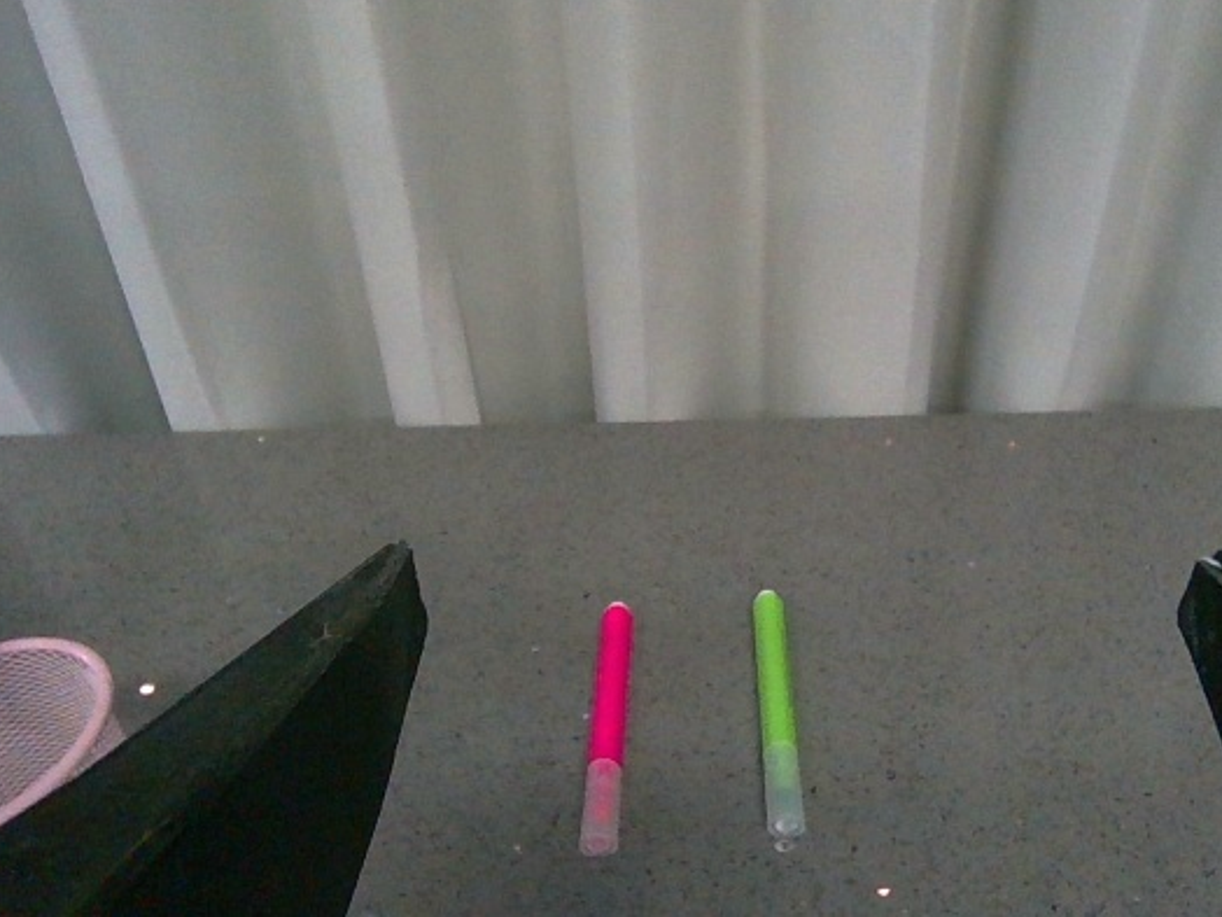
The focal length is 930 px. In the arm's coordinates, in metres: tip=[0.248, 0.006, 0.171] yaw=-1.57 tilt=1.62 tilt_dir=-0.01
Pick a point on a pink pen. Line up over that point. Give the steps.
Pink pen: pixel (609, 724)
Spot straight below the gripper: below the picture
Error right in the picture ≈ -0.061 m
Error up in the picture ≈ 0.221 m
Picture right, in the arm's axes = (cos(yaw), sin(yaw)) = (cos(-1.57), sin(-1.57)) = (0.001, -1.000)
Picture up, in the arm's axes = (-sin(yaw), cos(yaw)) = (1.000, 0.001)
Move = error right × picture right + error up × picture up = -0.061 × (0.001, -1.000) + 0.221 × (1.000, 0.001) = (0.221, 0.061) m
Target = tip + move = (0.248, 0.006) + (0.221, 0.061) = (0.469, 0.067) m
Distance to move = √(0.221² + 0.061²) = 0.229 m
Lined up before moving (within 0.02 m)? 0.229 ≥ 0.02, so no
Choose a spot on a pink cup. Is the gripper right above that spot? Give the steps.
Pink cup: pixel (22, 719)
Spot straight below the gripper: below the picture
Error right in the picture ≈ -0.269 m
Error up in the picture ≈ 0.165 m
Picture right, in the arm's axes = (cos(yaw), sin(yaw)) = (cos(-1.57), sin(-1.57)) = (0.001, -1.000)
Picture up, in the arm's axes = (-sin(yaw), cos(yaw)) = (1.000, 0.001)
Move = error right × picture right + error up × picture up = -0.269 × (0.001, -1.000) + 0.165 × (1.000, 0.001) = (0.165, 0.269) m
Target = tip + move = (0.248, 0.006) + (0.165, 0.269) = (0.413, 0.275) m
Distance to move = √(0.165² + 0.269²) = 0.316 m
Lined up (within 0.02 m)? 0.316 ≥ 0.02, so no
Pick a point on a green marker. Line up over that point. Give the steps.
Green marker: pixel (773, 710)
Spot straight below the gripper: below the picture
Error right in the picture ≈ 0.013 m
Error up in the picture ≈ 0.227 m
Picture right, in the arm's axes = (cos(yaw), sin(yaw)) = (cos(-1.57), sin(-1.57)) = (0.001, -1.000)
Picture up, in the arm's axes = (-sin(yaw), cos(yaw)) = (1.000, 0.001)
Move = error right × picture right + error up × picture up = 0.013 × (0.001, -1.000) + 0.227 × (1.000, 0.001) = (0.227, -0.013) m
Target = tip + move = (0.248, 0.006) + (0.227, -0.013) = (0.475, -0.007) m
Distance to move = √(0.227² + (-0.013)²) = 0.227 m
Lined up before moving (within 0.02 m)? 0.227 ≥ 0.02, so no
